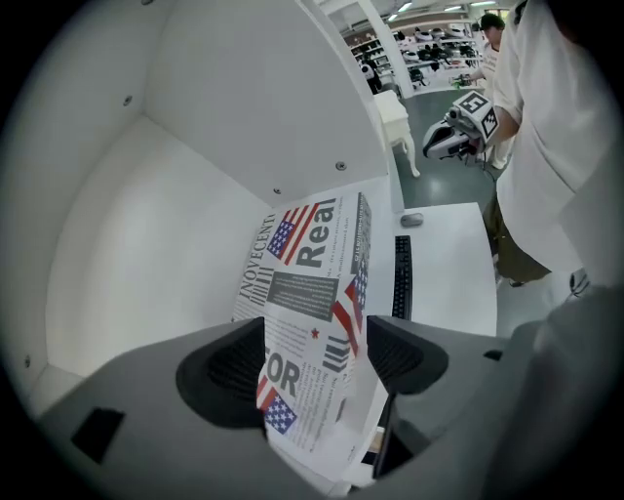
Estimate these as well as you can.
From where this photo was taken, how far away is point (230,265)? Looks like 23.1 centimetres.
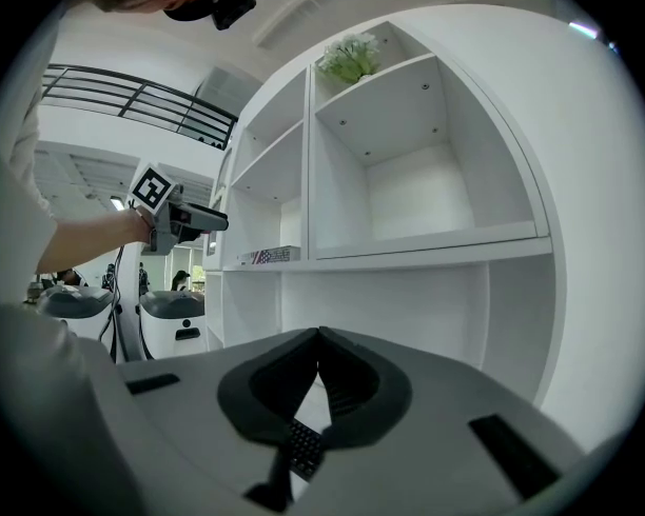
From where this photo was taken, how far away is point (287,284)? Looks like 63.6 centimetres.
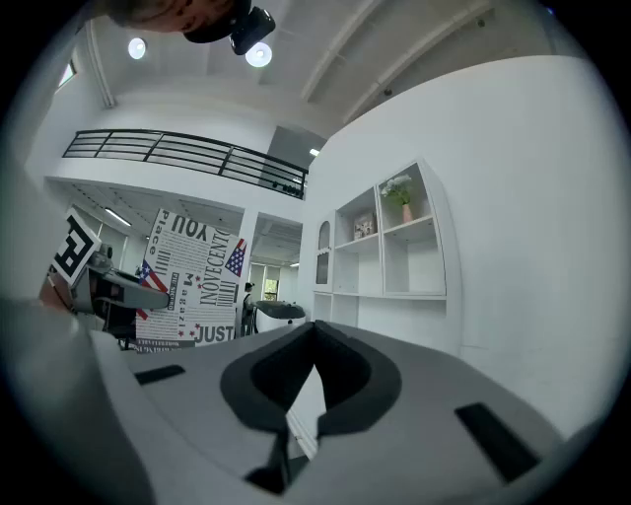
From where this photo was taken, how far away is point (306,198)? Looks like 247.4 centimetres.
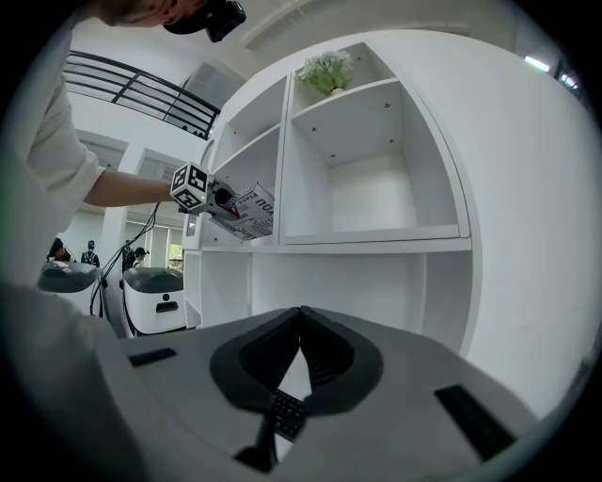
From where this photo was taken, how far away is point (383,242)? Looks like 16.3 centimetres.
